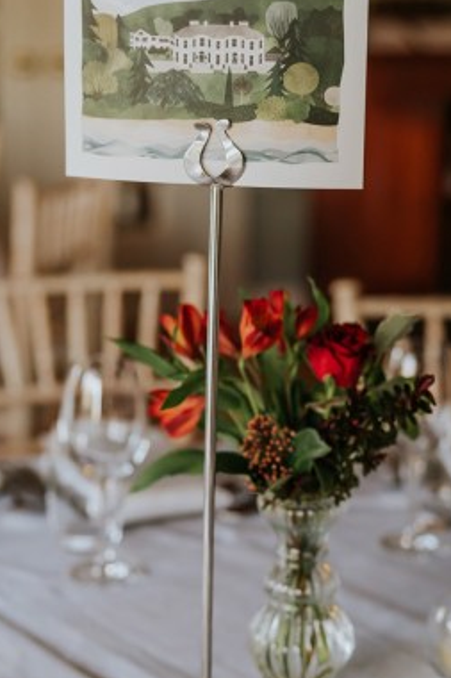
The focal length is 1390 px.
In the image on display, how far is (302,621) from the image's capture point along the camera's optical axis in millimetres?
1164

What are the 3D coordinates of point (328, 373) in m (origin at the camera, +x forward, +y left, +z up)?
(1.09, -0.08, -0.03)

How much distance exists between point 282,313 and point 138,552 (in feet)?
1.48

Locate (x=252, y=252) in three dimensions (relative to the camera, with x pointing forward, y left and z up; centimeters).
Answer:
(582, -11, 36)

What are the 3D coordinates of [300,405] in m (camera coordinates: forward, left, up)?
(1.15, -0.06, -0.06)

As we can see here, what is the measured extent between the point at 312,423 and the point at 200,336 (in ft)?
0.44

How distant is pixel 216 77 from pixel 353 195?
4521 mm

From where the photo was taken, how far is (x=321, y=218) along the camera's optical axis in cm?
557

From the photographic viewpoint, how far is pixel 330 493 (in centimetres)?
112

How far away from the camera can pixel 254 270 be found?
5.85m

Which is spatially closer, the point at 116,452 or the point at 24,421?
the point at 116,452

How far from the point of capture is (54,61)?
16.6 ft

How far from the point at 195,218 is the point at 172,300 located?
580 mm

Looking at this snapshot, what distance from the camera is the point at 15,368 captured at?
2.25m

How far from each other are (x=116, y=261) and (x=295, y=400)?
4259 mm

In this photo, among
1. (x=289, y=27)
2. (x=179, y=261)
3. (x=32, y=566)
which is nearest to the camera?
(x=289, y=27)

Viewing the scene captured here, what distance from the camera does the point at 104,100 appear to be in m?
1.02

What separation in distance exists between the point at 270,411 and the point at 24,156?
13.5 ft

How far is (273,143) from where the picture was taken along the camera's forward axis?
0.99 metres

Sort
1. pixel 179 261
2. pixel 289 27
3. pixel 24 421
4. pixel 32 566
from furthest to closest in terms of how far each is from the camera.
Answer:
pixel 179 261 > pixel 24 421 > pixel 32 566 > pixel 289 27

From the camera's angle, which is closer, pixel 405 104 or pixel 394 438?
pixel 394 438

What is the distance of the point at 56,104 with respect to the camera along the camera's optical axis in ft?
16.7

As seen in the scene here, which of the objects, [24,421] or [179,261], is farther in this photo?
[179,261]
